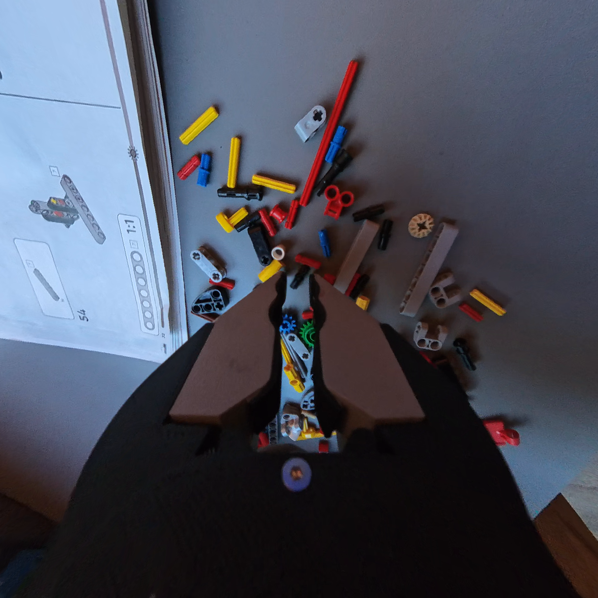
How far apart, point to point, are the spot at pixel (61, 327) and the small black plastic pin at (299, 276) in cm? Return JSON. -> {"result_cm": 18.0}
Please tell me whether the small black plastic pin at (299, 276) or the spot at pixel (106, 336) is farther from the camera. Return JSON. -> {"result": "spot at pixel (106, 336)"}
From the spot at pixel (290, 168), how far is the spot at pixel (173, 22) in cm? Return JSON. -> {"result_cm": 7.8}
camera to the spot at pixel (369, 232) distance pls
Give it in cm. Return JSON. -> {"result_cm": 13.5}
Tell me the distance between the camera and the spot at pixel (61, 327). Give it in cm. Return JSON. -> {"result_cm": 18.4}
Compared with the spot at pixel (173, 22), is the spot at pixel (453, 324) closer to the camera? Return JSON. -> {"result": false}
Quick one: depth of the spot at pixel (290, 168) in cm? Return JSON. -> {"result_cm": 13.2}
